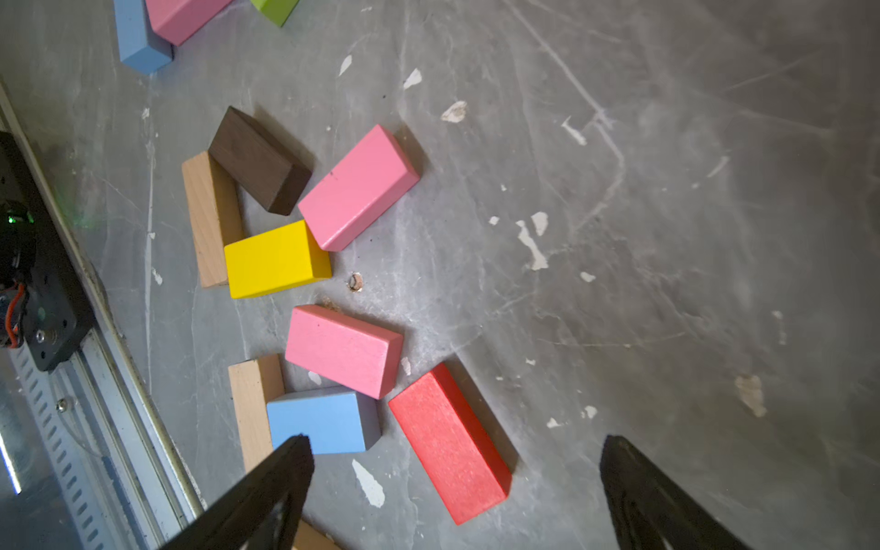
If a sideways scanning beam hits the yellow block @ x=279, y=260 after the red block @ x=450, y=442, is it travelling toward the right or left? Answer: Left
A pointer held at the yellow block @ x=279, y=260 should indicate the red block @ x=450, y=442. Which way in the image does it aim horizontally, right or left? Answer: Right
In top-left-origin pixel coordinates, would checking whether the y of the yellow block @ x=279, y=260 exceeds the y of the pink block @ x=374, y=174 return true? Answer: Yes
